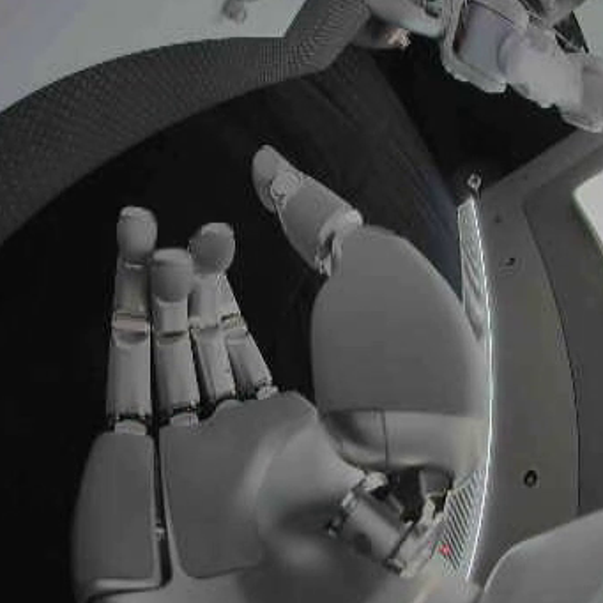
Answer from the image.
Query: Where along the depth axis is pixel (297,36), counting from the camera? Answer in a sentence.
Result: I'd estimate 32.4 centimetres.
Query: Where along the depth axis is pixel (163,64), counting from the camera? Answer in a sentence.
Result: I'd estimate 15.9 centimetres.
Query: Where along the depth axis is pixel (349,7), counting from the camera? Answer in a sentence.
Result: I'd estimate 35.1 centimetres.
